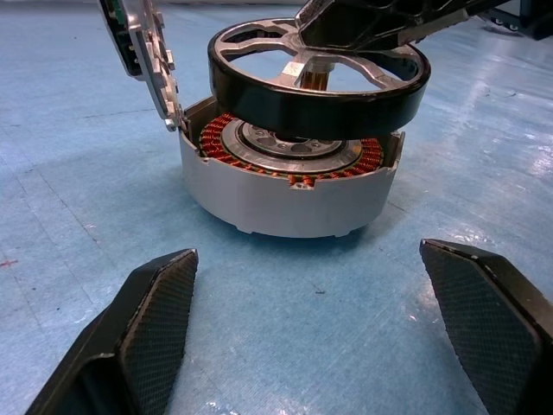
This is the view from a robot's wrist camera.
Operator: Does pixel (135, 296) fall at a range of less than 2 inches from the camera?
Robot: no
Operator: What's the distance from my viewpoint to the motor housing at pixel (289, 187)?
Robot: around 4.1 inches
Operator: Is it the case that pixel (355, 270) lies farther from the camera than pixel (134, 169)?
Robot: no
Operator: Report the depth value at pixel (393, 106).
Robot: around 3.9 inches
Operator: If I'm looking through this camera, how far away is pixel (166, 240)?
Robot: around 4.9 inches
